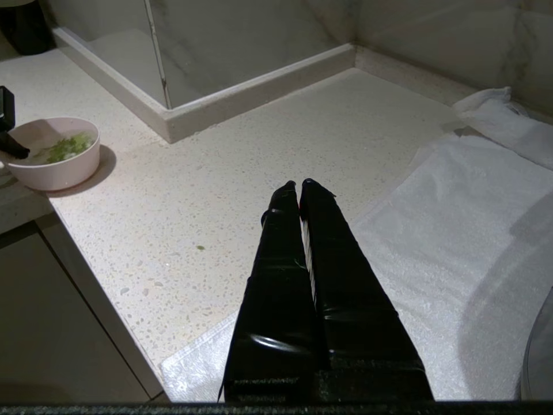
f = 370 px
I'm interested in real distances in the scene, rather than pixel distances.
The distance separating point column 394, row 112 and point column 540, row 60 is roughly 19.2 centimetres.
The distance from point column 536, row 82 to the towel seen at column 478, row 230 is 26.4 centimetres.
The distance between the lens and point column 394, row 112 is 57.4 centimetres.
Of the two, point column 103, row 154 and the towel seen at column 478, row 230, the farther is point column 103, row 154.
Straight-line distance, point column 103, row 154 to point column 485, row 316: 47.9 centimetres.
The distance between the lens and point column 206, row 74 is 51.4 centimetres.
Of point column 485, row 316 and point column 540, row 60, the camera is farther from point column 540, row 60.
Point column 206, row 74 and point column 112, row 254 are 27.7 centimetres apart.
